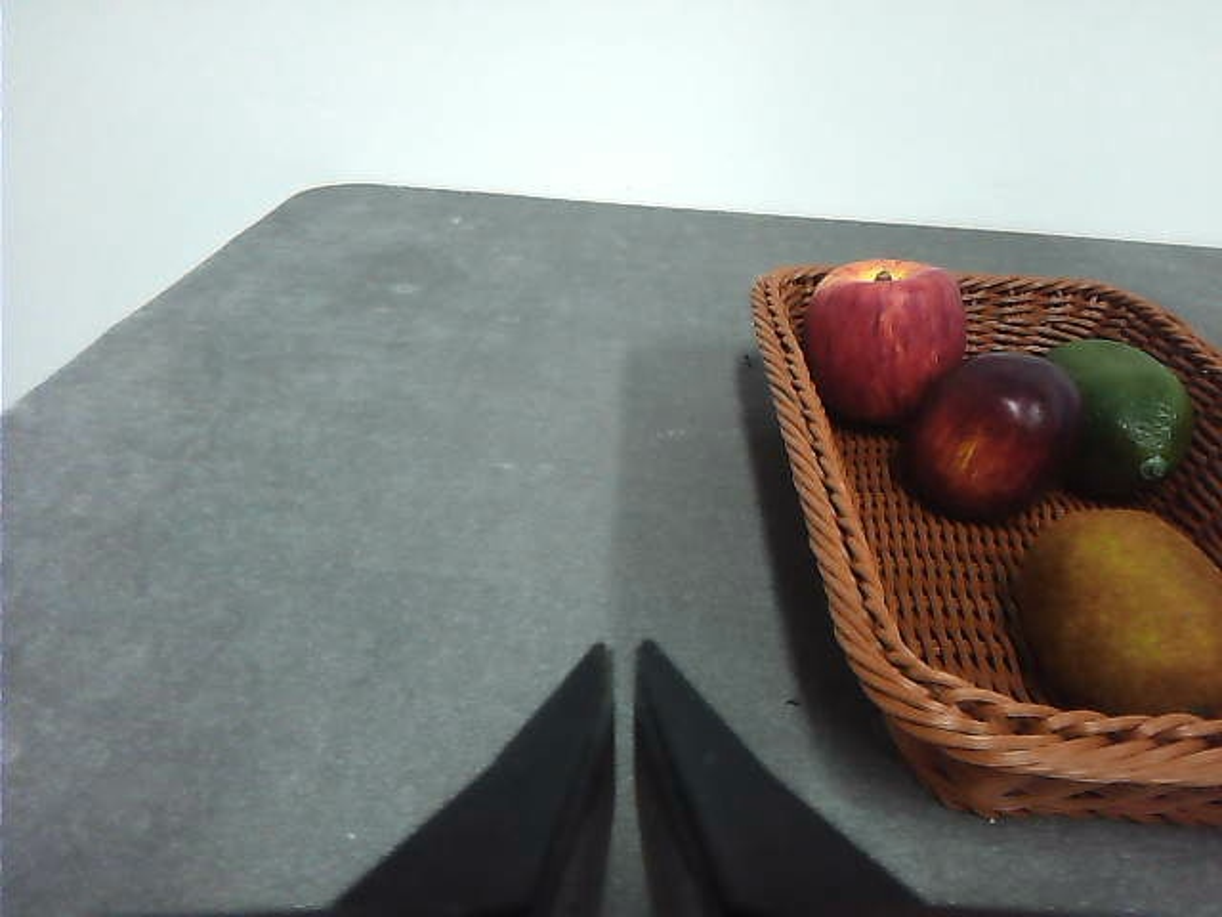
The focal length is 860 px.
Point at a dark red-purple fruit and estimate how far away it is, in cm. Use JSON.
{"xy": [991, 432], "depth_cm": 31.6}
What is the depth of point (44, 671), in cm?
26.6
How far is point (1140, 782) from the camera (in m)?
0.189
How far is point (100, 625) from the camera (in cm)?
28.3
